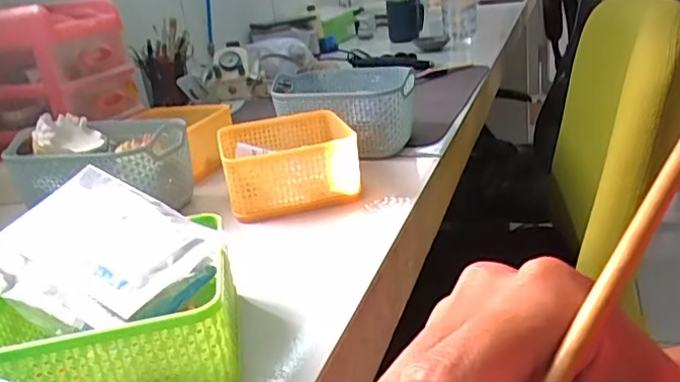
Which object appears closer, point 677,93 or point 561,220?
point 677,93

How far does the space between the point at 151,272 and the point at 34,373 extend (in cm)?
7.6

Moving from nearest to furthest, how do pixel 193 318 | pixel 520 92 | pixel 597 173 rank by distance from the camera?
pixel 193 318 < pixel 597 173 < pixel 520 92

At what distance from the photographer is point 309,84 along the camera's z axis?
2.390ft

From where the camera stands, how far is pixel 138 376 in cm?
29.2

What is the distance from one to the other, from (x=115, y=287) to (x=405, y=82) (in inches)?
17.73

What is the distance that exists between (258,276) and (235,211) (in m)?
0.077

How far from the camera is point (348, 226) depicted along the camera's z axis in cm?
54.2

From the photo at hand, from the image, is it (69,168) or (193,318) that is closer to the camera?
(193,318)

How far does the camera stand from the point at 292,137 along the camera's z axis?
0.645m

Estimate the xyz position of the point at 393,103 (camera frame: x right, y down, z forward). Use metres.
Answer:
(0.058, -0.096, 0.619)

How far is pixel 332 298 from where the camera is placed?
577mm

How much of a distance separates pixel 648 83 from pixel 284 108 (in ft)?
1.260

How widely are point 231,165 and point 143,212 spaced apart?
5.73 inches

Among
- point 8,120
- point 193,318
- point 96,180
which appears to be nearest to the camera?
point 193,318

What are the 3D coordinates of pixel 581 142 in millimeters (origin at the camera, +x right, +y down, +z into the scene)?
(462, -92, 1078)

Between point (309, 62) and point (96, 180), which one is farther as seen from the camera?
point (309, 62)

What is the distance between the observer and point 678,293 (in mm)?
1696

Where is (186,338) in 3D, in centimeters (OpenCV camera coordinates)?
(-7.9, 7.6, 28.9)

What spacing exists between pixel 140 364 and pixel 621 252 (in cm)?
24.0

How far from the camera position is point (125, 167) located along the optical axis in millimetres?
505

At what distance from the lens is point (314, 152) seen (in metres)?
0.520

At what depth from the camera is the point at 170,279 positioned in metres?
0.323
